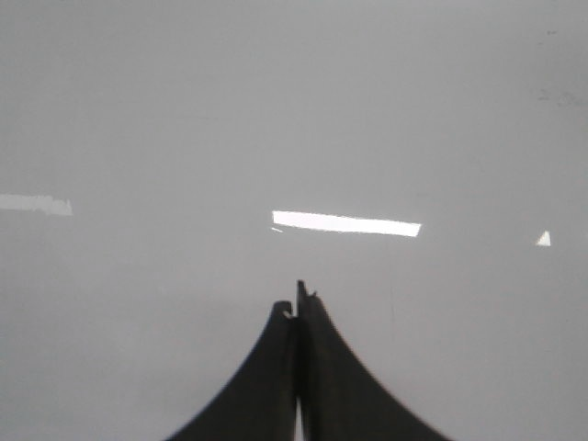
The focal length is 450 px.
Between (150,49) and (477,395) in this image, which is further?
(150,49)

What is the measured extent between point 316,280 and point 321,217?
0.167 ft

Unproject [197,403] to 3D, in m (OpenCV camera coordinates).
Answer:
(-0.072, 0.151, 0.354)

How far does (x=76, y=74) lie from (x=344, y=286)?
0.287 metres

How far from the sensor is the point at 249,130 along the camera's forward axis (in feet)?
1.236

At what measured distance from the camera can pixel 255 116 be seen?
0.378 metres

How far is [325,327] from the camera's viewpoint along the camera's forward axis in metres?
0.096

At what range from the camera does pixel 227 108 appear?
0.380 metres

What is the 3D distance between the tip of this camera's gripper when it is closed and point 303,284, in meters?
0.244

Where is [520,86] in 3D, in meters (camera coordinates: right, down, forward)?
(0.185, -0.099, 0.369)

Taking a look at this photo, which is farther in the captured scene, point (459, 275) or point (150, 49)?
point (150, 49)

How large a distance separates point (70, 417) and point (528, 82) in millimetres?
452

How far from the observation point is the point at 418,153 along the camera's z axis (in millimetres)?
367

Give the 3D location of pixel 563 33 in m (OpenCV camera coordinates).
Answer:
(0.222, -0.144, 0.371)

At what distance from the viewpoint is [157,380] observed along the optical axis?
35.8 centimetres

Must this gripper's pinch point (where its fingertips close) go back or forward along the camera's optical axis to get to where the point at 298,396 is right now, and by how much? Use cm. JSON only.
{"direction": "back", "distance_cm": 2.6}

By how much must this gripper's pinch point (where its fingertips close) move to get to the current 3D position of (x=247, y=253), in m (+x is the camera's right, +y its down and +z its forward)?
(-0.038, 0.003, 0.248)

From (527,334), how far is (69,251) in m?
0.367

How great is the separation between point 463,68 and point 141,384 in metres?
0.362

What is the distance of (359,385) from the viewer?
7.4 cm

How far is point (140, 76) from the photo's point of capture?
38.7cm

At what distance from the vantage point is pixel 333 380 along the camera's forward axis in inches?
3.00

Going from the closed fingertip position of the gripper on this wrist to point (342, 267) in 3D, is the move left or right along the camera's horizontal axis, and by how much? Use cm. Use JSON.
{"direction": "right", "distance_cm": 3.8}

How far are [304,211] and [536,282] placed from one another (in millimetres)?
186
